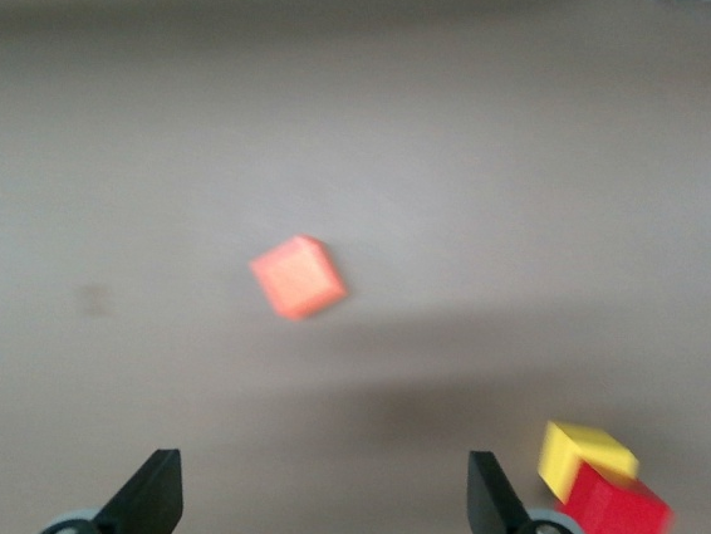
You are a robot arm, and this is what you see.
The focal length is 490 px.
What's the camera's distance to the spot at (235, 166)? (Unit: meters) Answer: 0.431 m, roughly.
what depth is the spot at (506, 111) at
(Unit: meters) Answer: About 0.421 m.
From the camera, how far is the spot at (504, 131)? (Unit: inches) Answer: Around 16.6 in.
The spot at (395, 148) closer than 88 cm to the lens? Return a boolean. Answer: True
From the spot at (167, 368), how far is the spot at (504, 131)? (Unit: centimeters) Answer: roughly 36.4 cm
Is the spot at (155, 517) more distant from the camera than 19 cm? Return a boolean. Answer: False
